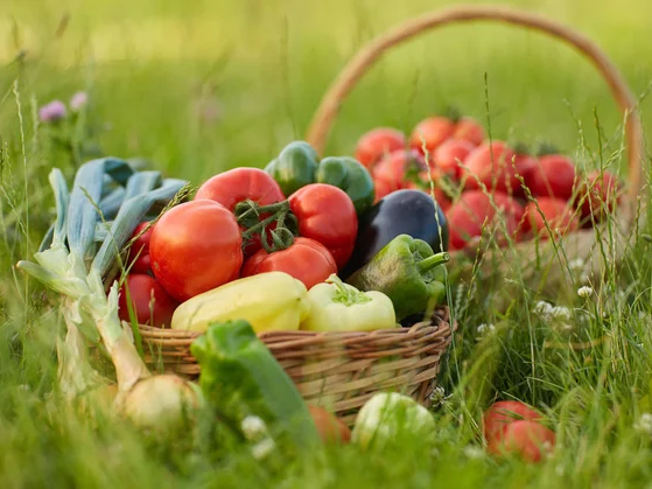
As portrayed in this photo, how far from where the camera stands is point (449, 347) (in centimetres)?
238

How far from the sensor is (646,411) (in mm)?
1917

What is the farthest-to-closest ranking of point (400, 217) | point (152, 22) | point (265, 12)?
point (152, 22), point (265, 12), point (400, 217)

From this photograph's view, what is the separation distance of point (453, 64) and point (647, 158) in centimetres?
477

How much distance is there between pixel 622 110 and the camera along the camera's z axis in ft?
11.3

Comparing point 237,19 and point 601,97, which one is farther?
point 237,19

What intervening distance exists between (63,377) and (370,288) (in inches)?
31.9

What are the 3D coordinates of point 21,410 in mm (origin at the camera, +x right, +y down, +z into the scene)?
(-600, 326, 1658)

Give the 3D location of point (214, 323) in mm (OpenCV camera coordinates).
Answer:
(-242, 171, 1819)

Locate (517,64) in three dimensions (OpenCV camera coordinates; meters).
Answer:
(1.48, -1.39, 6.51)

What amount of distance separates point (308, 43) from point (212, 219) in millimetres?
5156

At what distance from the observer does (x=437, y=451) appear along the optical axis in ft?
5.67

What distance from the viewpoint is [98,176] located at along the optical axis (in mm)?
2703

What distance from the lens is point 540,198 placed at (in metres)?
3.34

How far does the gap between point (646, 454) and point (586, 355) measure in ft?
1.96

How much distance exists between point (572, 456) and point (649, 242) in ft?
3.05

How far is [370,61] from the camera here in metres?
3.54

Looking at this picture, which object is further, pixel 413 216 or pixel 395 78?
pixel 395 78

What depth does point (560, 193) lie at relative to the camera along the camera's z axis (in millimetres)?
3395

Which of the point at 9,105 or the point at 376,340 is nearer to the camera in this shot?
the point at 376,340

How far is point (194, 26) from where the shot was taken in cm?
592

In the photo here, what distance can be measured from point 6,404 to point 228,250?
63 centimetres

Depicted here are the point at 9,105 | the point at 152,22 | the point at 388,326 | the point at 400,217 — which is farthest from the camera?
the point at 152,22
